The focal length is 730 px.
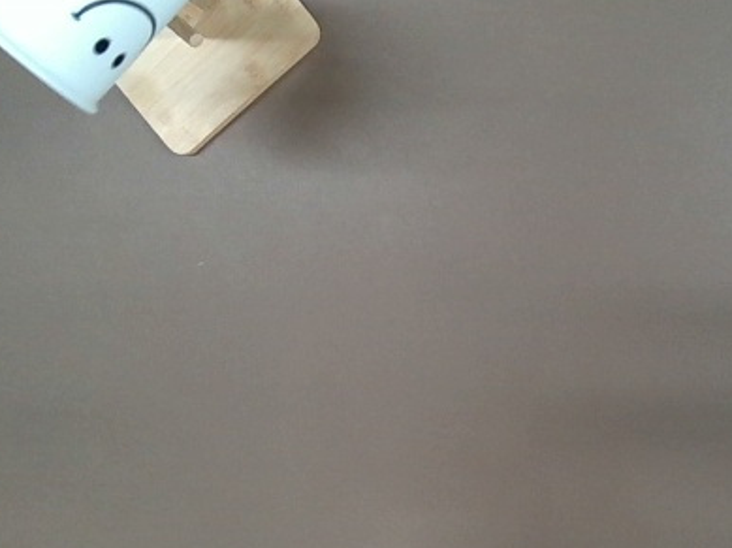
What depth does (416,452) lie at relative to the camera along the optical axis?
2.091ft

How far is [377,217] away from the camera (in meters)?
0.628

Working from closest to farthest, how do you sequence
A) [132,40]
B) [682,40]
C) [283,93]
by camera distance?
[132,40] → [682,40] → [283,93]

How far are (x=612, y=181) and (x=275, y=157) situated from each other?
283mm

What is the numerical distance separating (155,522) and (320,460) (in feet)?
0.557

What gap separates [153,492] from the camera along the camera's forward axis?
2.243 feet

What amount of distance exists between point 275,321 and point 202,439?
0.130m

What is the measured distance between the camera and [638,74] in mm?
581

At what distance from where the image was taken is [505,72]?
0.601 m

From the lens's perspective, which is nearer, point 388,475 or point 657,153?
point 657,153

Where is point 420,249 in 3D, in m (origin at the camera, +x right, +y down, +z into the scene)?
(0.047, -0.020, 0.623)

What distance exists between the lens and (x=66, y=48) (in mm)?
363

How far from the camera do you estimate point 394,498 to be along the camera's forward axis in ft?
2.113

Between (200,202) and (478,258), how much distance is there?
0.243 m

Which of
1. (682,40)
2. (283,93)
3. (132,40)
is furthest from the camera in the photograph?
(283,93)

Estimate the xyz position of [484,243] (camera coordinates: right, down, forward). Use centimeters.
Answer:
(10.1, -2.5, 61.4)

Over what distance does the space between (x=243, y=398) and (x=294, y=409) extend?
0.047 meters

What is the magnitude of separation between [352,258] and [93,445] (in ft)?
0.976

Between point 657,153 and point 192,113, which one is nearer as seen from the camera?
point 657,153

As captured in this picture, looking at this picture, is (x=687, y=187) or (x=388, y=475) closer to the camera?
(x=687, y=187)

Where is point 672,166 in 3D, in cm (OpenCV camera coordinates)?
(25.2, -8.9, 58.1)

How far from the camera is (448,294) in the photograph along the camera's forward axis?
2.041 feet

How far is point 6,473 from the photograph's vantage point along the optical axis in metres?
0.707
